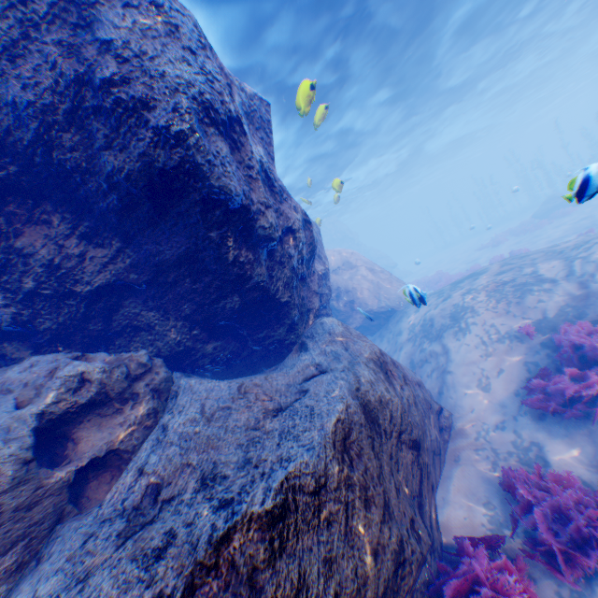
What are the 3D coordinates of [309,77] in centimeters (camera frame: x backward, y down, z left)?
(-1310, -972, -47)

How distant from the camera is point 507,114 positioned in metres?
40.0

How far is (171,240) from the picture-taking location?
445 cm

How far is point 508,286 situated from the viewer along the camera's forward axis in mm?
8781

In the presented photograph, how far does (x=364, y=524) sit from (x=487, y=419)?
516 cm

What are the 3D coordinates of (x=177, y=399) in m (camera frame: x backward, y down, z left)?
(-4.43, 1.49, 1.79)

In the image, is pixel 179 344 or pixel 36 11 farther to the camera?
pixel 179 344

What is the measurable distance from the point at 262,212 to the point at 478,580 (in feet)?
18.4

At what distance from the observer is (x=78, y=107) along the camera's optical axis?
346 cm

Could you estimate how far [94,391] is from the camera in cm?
386

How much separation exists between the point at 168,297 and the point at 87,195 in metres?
1.81

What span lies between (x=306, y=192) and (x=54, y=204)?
25933mm

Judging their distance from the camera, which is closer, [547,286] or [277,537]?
[277,537]

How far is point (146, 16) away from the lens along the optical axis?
3.67 metres

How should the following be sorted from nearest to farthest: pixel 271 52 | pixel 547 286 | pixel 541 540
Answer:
pixel 541 540, pixel 547 286, pixel 271 52

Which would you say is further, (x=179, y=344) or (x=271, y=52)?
(x=271, y=52)

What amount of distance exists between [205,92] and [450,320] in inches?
353

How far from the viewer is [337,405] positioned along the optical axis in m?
3.38

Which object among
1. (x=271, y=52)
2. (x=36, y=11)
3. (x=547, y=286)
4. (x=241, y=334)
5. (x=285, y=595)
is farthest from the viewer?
(x=271, y=52)

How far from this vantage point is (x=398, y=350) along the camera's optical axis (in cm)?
1130

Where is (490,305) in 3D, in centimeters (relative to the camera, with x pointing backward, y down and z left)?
(-859, 17, -549)

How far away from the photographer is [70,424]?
3781 millimetres

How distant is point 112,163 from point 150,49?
1.38 m
